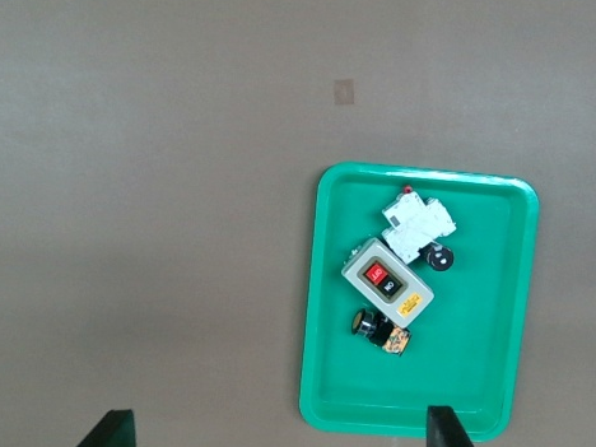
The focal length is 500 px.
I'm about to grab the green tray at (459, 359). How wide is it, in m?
0.26 m
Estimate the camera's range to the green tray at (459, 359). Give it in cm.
63 cm
